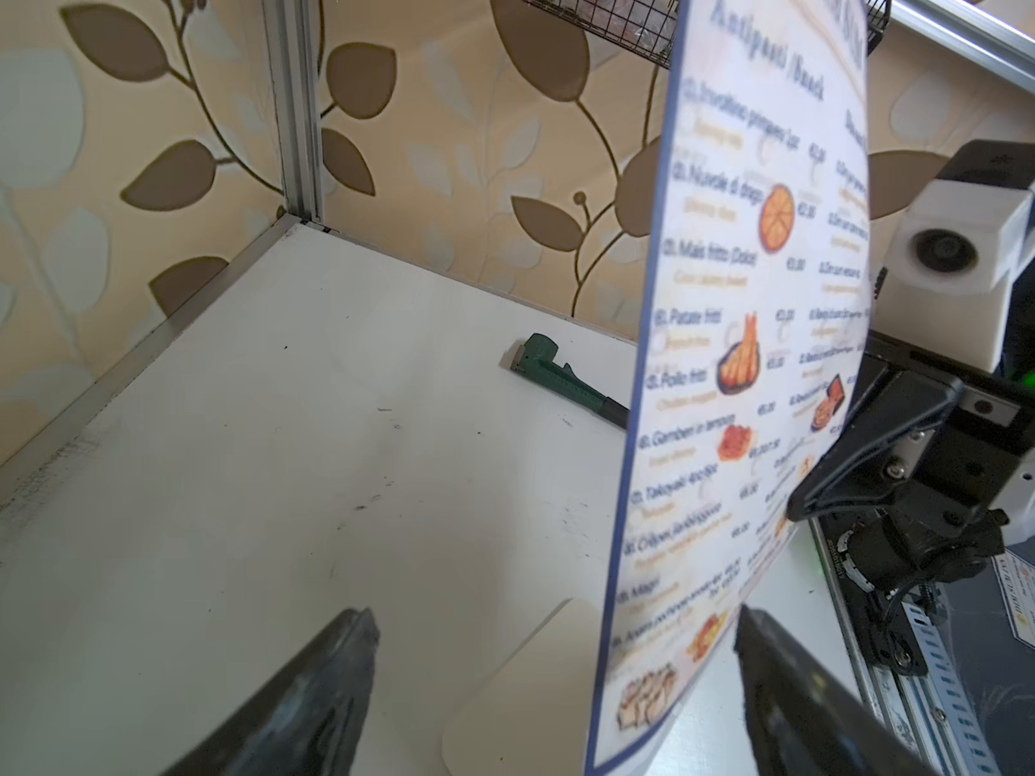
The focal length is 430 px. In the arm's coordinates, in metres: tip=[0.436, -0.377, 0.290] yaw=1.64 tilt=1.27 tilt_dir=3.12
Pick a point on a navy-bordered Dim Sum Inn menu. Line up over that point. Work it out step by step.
Navy-bordered Dim Sum Inn menu: pixel (758, 292)
Going straight down, the gripper lands: below the picture
Error right in the picture ≈ 0.030 m
Error up in the picture ≈ 0.050 m
Picture right, in the arm's axes = (cos(yaw), sin(yaw)) = (cos(1.64), sin(1.64)) = (-0.069, 0.998)
Picture up, in the arm's axes = (-sin(yaw), cos(yaw)) = (-0.998, -0.069)
Move = error right · picture right + error up · picture up = 0.030 · (-0.069, 0.998) + 0.050 · (-0.998, -0.069) = (-0.052, 0.026) m
Goal = tip + move = (0.436, -0.377) + (-0.052, 0.026) = (0.384, -0.351) m
Length of the move = √((-0.052)² + 0.026²) = 0.058 m
Lined up before the move (within 0.02 m)? 0.058 ≥ 0.02, so no
